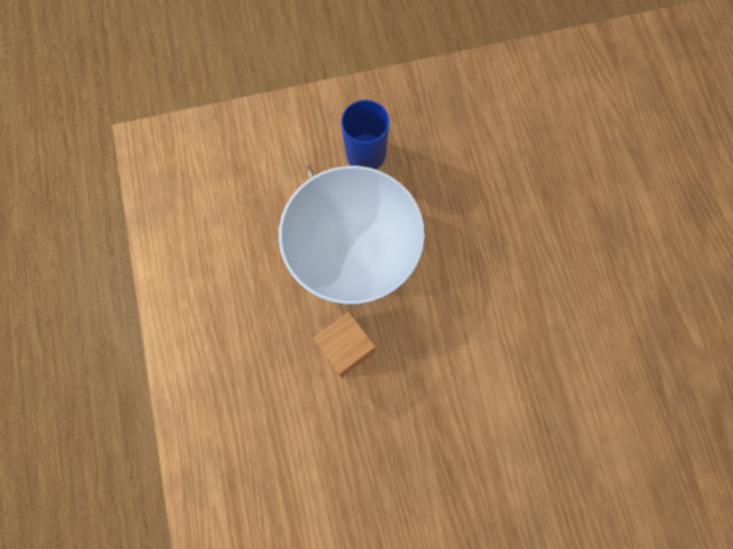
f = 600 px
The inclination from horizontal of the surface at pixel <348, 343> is 0 degrees.
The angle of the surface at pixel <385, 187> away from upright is 22 degrees.
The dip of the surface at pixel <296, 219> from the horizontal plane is 63 degrees.
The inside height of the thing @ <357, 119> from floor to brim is 7.4 centimetres.
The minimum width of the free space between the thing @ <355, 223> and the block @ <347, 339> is 0.9 centimetres.
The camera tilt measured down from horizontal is 75 degrees.
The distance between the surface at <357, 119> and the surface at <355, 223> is 12.3 centimetres.
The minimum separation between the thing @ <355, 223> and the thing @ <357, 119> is 1.7 centimetres.
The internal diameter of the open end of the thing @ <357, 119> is 5.0 centimetres.
